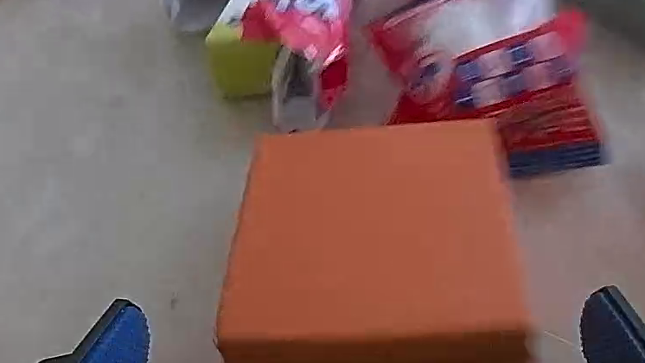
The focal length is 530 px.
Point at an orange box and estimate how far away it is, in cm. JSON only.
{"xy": [373, 245], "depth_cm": 11.4}
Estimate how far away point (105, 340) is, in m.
0.09
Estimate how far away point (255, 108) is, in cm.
21.4
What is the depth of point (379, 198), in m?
0.12
